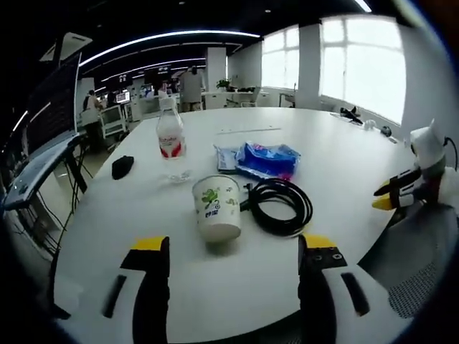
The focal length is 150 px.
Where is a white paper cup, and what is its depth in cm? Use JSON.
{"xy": [216, 193], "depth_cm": 19.7}
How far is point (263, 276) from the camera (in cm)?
15.0
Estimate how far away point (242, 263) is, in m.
0.168
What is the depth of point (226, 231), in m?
0.173
